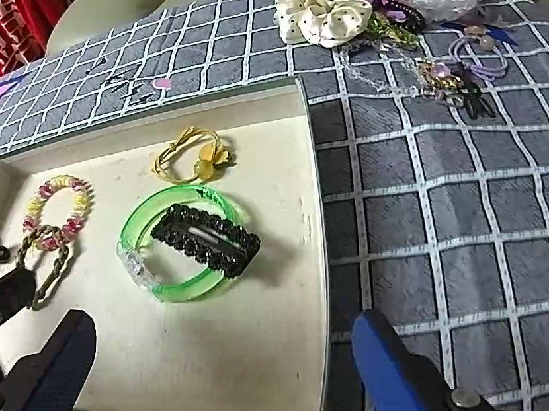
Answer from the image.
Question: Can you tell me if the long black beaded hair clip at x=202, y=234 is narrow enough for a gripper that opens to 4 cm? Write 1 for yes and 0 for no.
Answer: 1

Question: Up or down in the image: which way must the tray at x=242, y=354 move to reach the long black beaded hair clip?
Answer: up

